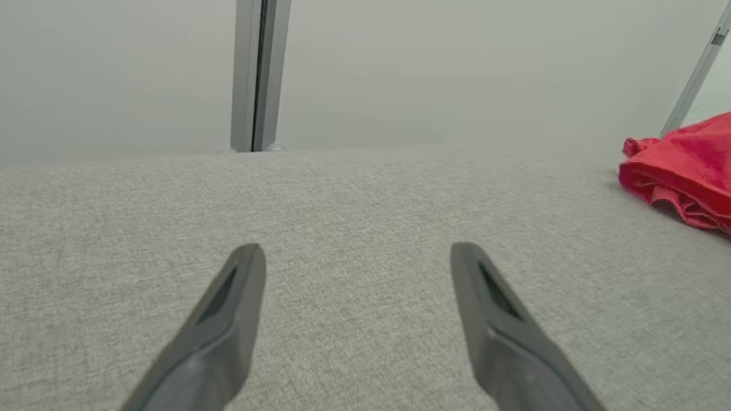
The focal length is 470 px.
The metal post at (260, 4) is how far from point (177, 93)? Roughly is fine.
6 inches.
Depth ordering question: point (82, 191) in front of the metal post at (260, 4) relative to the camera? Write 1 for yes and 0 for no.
1
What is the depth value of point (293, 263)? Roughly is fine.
8 inches.
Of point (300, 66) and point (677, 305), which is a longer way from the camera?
Point (300, 66).
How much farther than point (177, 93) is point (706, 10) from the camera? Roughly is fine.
17 inches.
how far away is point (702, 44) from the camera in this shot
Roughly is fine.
40 inches.
